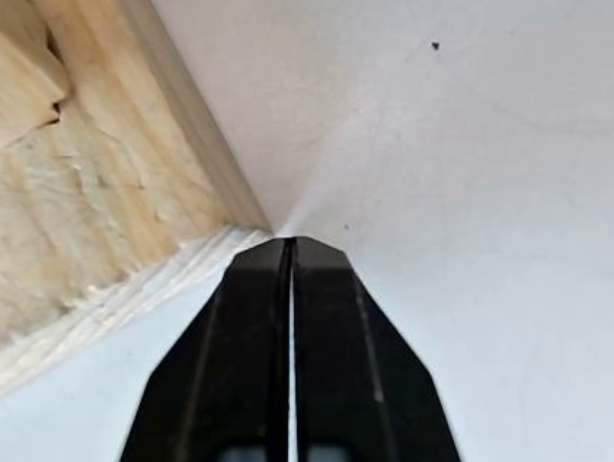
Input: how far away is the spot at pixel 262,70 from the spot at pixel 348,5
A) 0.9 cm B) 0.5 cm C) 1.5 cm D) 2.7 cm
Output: D
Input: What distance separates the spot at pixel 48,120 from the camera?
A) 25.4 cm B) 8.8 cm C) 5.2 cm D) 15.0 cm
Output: B
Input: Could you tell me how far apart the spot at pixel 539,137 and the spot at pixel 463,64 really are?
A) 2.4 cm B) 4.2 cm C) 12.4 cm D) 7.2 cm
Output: A
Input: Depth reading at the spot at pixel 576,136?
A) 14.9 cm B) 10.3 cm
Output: B
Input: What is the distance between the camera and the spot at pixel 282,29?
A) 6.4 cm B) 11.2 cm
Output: B
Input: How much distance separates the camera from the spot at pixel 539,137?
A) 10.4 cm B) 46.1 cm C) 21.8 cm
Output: A
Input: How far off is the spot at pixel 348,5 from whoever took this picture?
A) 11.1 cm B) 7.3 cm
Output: A
